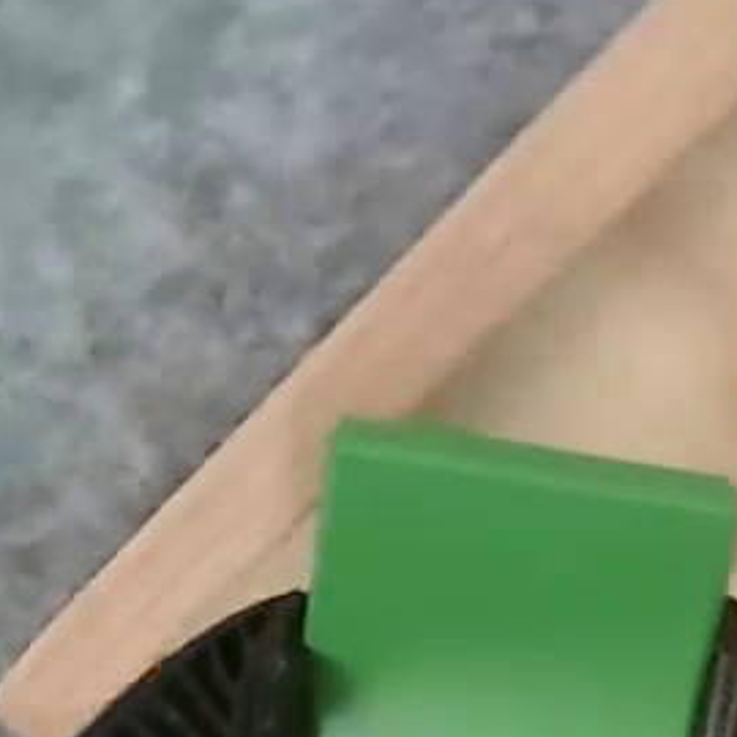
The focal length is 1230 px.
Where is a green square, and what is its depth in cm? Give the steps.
Pixel: (511, 599)
Endpoints: (311, 600), (704, 665)
Span in the image = √((704 − 311)² + (665 − 600)²) = 398 px
Real span ≈ 3.6 cm
Depth = focal length × real span / span in the image = 1230 × 3.6 / 398 = 11.1 cm
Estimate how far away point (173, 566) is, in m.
0.132
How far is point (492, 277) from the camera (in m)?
0.119
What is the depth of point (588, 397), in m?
0.128
